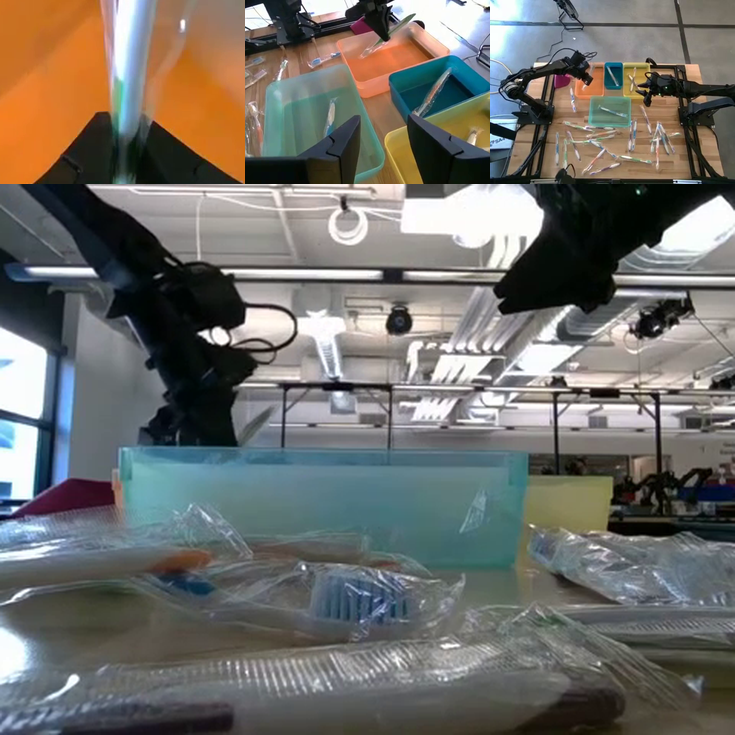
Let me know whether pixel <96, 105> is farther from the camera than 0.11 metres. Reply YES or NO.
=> YES
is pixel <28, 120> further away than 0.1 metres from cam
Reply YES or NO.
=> YES
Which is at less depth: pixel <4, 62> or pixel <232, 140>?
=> Pixel <4, 62>
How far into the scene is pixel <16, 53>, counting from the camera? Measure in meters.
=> 0.191 metres
